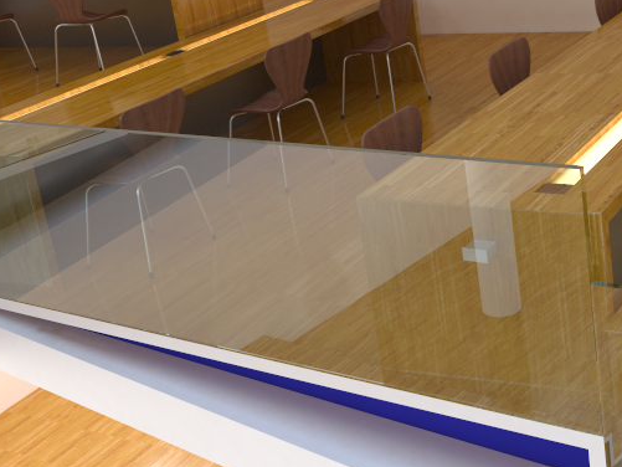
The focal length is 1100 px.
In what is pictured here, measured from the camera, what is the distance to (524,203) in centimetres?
285

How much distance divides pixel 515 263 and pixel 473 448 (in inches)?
36.3

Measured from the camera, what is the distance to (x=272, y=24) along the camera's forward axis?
6166 millimetres

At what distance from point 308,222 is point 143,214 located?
0.74 metres

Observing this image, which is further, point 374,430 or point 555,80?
point 555,80

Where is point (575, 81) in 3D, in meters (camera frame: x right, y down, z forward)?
(1.00, -0.57, 4.08)

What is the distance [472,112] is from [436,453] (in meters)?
2.85

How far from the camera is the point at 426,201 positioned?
10.0 feet

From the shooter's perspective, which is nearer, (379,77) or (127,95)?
(127,95)

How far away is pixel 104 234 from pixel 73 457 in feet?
18.2

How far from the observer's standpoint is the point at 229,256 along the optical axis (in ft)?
12.0

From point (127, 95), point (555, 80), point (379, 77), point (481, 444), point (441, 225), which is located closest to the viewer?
point (441, 225)

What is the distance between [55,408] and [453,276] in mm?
7524

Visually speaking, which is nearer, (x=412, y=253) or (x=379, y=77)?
(x=412, y=253)

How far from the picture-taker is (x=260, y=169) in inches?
134

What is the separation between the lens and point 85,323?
4.32 m

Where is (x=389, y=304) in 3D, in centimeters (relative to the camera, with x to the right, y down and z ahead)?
(23, 21, 329)

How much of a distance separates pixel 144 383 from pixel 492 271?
1655mm

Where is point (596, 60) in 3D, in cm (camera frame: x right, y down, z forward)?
(115, -69, 433)

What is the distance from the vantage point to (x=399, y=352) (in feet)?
11.0

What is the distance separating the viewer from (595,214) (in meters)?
2.87

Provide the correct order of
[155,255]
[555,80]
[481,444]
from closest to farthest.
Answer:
[481,444]
[155,255]
[555,80]

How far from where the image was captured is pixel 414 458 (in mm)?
3607
